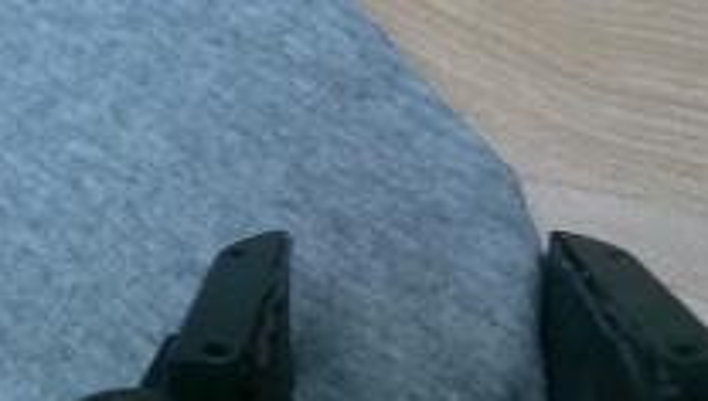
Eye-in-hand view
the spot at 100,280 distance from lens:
112 mm
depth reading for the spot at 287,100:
118 mm
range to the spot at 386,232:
111 mm
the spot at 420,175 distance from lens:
113 mm
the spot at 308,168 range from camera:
115 mm
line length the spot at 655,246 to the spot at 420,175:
37 mm
